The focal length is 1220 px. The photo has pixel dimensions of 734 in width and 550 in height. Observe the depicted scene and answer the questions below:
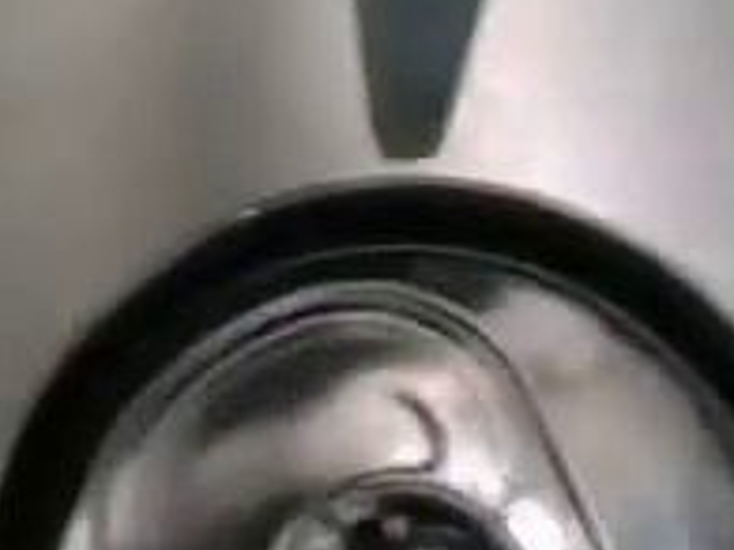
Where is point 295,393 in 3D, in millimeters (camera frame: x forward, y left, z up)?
(78, 5, -8)

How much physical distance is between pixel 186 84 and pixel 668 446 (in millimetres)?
192

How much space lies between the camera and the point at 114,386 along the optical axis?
0.258 feet

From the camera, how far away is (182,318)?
80 mm

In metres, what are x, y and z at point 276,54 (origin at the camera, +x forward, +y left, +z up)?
(0.259, 0.020, 0.046)

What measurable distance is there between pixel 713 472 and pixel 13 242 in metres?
0.191

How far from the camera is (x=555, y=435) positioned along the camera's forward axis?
79 millimetres

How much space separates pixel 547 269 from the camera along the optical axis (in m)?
0.082

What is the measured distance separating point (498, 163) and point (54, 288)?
0.304 ft

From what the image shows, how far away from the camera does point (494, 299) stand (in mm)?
82

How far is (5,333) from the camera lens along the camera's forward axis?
240 mm

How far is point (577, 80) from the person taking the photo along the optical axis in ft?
0.854

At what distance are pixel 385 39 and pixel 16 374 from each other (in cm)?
17.5

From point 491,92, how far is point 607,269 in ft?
0.593

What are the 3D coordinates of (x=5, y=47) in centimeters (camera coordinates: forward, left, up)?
(25.7, 7.8, 4.9)

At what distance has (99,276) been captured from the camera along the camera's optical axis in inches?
9.60

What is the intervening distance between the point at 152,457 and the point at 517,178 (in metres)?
0.183

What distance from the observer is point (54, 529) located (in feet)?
0.253
